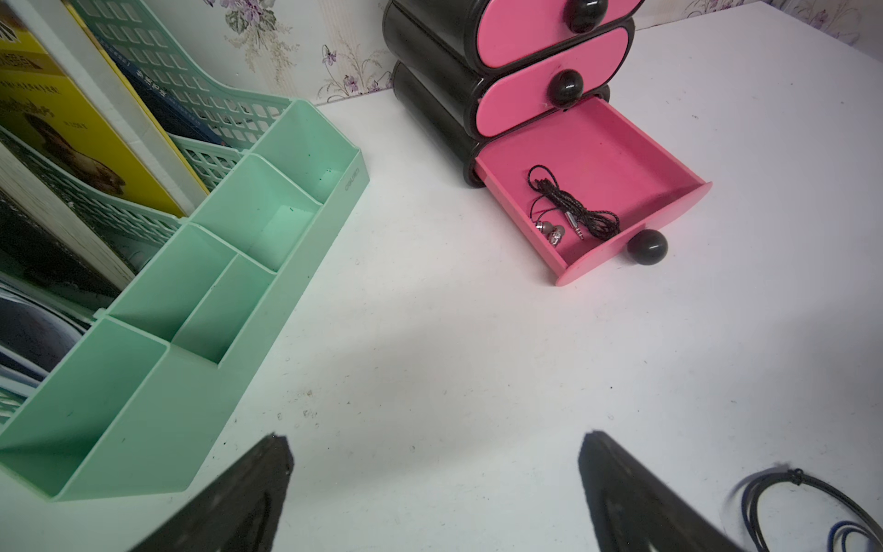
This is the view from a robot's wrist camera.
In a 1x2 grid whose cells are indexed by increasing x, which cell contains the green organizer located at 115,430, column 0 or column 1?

Column 0

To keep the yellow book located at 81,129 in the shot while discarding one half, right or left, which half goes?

Right

